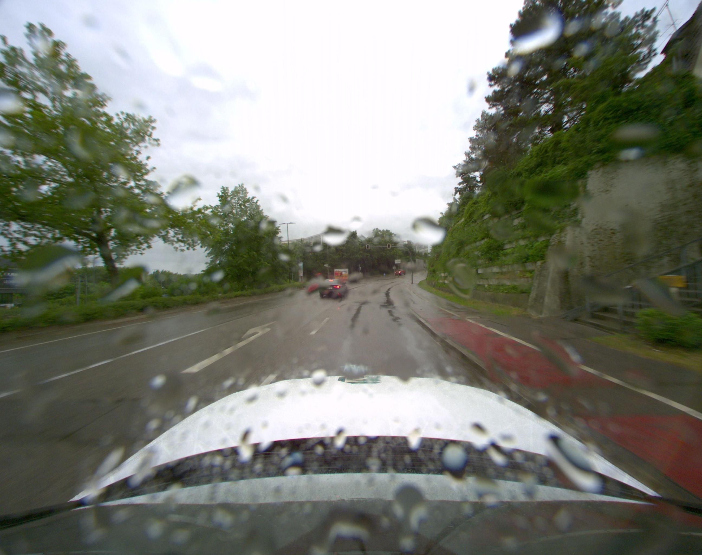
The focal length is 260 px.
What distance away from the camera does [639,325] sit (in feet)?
16.1

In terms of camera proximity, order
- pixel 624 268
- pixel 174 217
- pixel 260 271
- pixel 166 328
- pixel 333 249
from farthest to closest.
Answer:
1. pixel 333 249
2. pixel 260 271
3. pixel 174 217
4. pixel 166 328
5. pixel 624 268

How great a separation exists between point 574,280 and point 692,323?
4.17 meters

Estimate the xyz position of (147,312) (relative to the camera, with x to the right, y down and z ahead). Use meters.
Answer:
(-9.09, 1.59, 11.44)

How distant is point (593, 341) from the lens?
5.18 m

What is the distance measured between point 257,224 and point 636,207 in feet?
72.4

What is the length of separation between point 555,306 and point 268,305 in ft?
42.3

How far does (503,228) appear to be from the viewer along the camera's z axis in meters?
13.8

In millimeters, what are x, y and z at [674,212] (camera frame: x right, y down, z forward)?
(9358, -1836, 7721)

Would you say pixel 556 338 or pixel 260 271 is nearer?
pixel 556 338

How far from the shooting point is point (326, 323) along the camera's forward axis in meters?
8.67

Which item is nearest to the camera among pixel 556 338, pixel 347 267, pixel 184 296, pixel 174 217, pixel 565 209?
pixel 556 338

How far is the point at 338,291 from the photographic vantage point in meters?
19.4

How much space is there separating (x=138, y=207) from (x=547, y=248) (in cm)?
1514

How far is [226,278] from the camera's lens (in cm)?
2214

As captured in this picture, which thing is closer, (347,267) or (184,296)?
(184,296)

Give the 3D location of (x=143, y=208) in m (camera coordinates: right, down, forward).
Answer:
(-7.92, -2.49, 9.81)

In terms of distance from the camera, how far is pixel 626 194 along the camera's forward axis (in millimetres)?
8169

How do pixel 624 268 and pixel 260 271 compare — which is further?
pixel 260 271

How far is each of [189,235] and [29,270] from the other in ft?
21.6

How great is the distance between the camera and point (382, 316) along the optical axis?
10160 millimetres

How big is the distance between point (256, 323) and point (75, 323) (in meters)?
6.07

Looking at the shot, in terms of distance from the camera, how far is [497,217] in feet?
47.5
